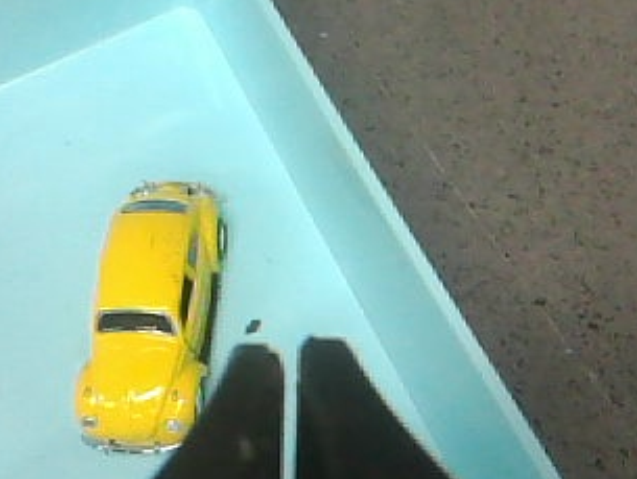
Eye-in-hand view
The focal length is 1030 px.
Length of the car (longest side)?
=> ~10.4 centimetres
